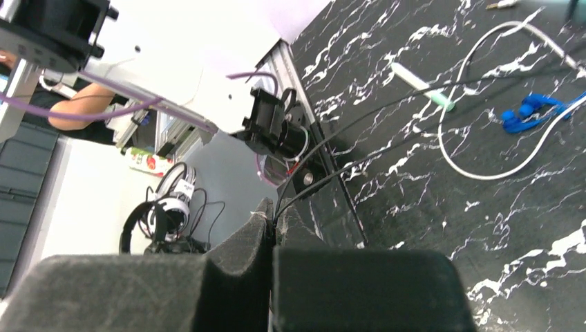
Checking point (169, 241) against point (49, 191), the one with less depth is point (169, 241).
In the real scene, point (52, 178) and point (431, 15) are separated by 2.475 m, point to point.
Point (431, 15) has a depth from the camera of 0.436 m.
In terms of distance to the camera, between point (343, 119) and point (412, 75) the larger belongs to point (343, 119).
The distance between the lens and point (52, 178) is 2.042 m.
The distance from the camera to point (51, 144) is 2.192 m.
